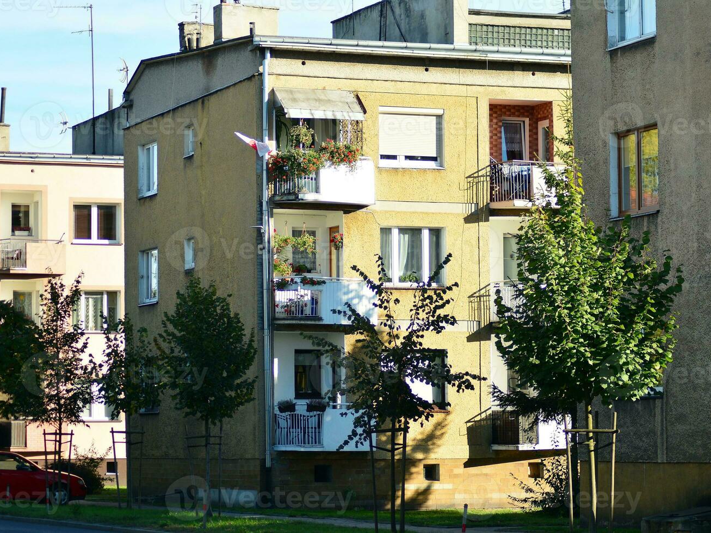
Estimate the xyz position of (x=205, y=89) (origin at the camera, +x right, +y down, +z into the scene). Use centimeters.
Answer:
(-409, -483, 3499)

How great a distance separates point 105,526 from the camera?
24.3m

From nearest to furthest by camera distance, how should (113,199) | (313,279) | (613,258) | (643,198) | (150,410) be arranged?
(613,258) < (643,198) < (313,279) < (150,410) < (113,199)

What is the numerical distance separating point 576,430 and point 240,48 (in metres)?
18.0

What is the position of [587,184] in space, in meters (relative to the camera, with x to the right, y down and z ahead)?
(4.26, -1.51, 23.50)

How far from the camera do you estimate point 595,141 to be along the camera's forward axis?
76.5ft

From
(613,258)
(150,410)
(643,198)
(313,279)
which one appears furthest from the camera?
(150,410)

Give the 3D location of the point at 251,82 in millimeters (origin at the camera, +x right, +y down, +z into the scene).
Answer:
(-2605, -4579, 32000)

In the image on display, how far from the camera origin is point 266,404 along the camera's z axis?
103 ft

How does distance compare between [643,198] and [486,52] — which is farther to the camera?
[486,52]

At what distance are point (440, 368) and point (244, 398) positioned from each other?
18.1 ft

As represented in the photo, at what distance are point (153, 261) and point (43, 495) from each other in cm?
759

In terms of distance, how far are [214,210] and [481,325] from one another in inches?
303

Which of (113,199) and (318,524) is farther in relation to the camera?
(113,199)

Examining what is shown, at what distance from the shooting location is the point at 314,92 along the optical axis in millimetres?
31670

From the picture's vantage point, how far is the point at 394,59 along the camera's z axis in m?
32.8

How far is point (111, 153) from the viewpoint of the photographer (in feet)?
164

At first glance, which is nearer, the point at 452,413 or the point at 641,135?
the point at 641,135

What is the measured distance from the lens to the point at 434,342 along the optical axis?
32355 mm

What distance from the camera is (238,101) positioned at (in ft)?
107

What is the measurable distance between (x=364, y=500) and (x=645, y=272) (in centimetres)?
1474

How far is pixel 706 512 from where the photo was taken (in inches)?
764

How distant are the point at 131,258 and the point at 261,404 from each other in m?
9.18
